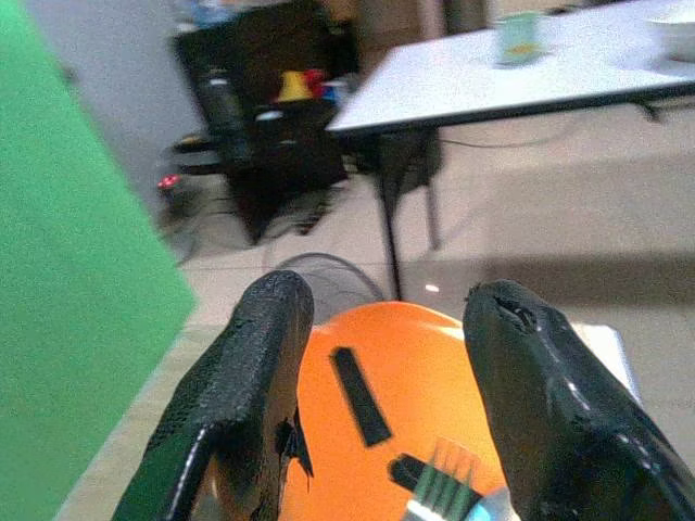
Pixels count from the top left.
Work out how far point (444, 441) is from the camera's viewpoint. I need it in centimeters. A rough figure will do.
25 centimetres

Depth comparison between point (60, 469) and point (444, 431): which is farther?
Point (60, 469)

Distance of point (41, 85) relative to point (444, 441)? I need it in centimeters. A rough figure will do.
35 centimetres

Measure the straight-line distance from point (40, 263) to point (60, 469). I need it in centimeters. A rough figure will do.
14 centimetres

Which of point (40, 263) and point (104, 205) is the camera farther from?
Point (104, 205)

